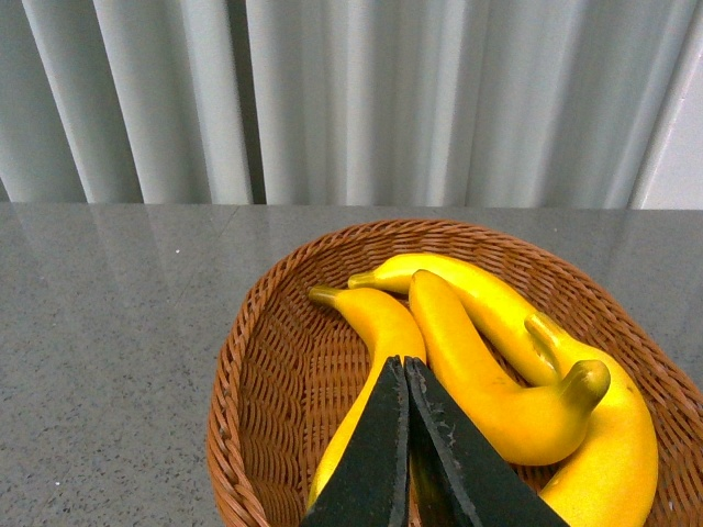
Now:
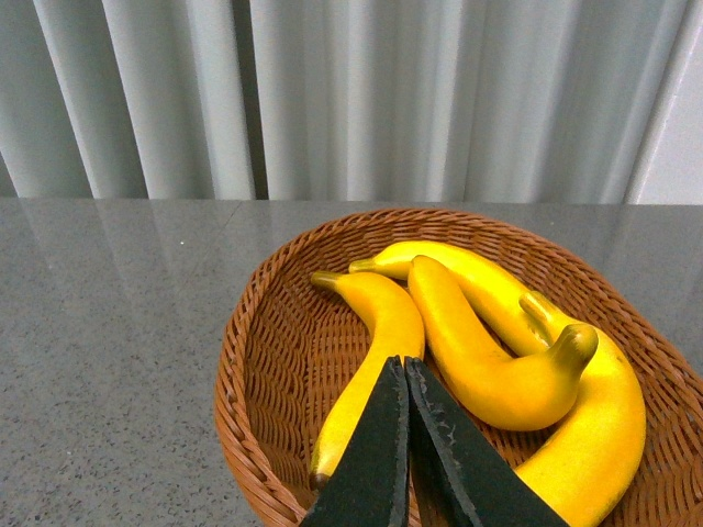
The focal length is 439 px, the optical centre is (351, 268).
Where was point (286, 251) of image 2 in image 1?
[283, 267]
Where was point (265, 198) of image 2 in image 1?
[262, 202]
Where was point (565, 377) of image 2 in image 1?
[575, 415]
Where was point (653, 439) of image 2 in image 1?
[665, 475]
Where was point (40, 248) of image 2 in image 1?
[31, 257]
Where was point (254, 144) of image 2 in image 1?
[251, 147]
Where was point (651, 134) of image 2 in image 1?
[658, 137]
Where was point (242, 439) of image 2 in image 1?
[235, 483]
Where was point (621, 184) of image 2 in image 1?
[625, 188]
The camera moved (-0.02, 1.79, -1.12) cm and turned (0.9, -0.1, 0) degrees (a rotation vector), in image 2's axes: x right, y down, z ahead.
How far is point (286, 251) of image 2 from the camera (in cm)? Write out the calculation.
Match in image 1: (283, 267)
Lens distortion: small
With the camera's turn undone = (283, 267) rotated by (-0.9, 0.1, 0) degrees = (284, 274)
Parallax in y = 274 − 251 = 23 px
Pixels from centre = 274 − 268 = 6 px
Depth = (focal length × move down − pixels from centre × move ahead) / parallax = (439 × 1.79 − 6 × (-1.12)) / 23 = (785.81 − (-6.72)) / 23 = 792.53 / 23 = 34.5 cm
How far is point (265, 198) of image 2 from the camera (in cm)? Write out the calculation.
Match in image 1: (262, 202)
Lens distortion: small
With the camera's turn undone = (262, 202) rotated by (-0.9, 0.1, 0) degrees = (263, 209)
Parallax in y = 209 − 198 = 11 px
Pixels from centre = 209 − 268 = -59 px
Depth = (focal length × move down − pixels from centre × move ahead) / parallax = (439 × 1.79 − (-59) × (-1.12)) / 11 = (785.81 − 66.08) / 11 = 719.73 / 11 = 65.4 cm
